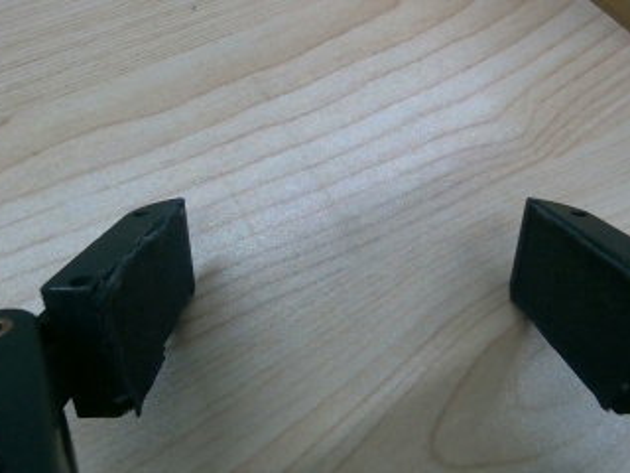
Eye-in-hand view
Looking at this photo, what's the depth of point [418, 312]?
The distance from the camera to point [418, 312] is 10.1cm.

Depth of point [239, 58] from the viewer?
From the lens, point [239, 58] is about 13.4cm away.

Distance, point [392, 298] to point [418, 312]?
As the crow flies, point [392, 298] to point [418, 312] is 0.7cm.

What is the distance between the camera and point [510, 174]?
The range from the camera to point [510, 174] is 11.7cm.

Can you tell how far point [546, 217] is from the camera?
In this image, the depth of point [546, 217] is roughly 7.9cm.

Range to point [392, 298]?
Point [392, 298] lies at roughly 10.2cm from the camera.

what depth is point [85, 320] at
Relative to the camera, point [85, 320] sits at a depth of 6.3cm.

